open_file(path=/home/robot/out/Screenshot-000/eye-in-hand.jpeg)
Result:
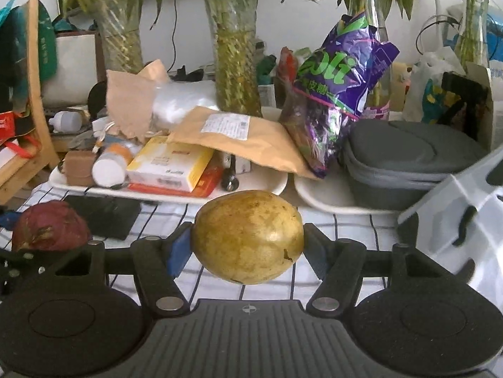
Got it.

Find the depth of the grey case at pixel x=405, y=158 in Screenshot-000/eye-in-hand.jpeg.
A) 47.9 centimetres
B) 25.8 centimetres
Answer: B)
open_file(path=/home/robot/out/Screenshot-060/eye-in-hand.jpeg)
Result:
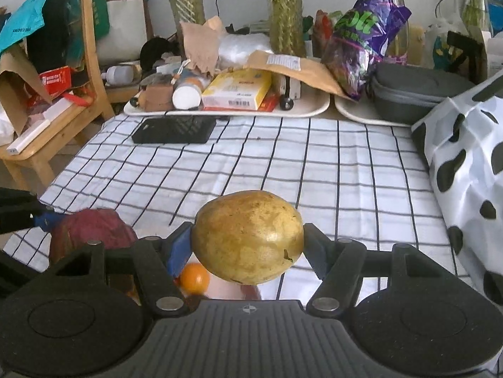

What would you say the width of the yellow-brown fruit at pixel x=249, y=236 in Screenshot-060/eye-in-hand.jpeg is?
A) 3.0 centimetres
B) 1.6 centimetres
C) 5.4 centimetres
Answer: C)
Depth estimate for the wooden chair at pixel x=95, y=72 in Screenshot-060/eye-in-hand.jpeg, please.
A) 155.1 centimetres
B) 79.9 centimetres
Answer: B)
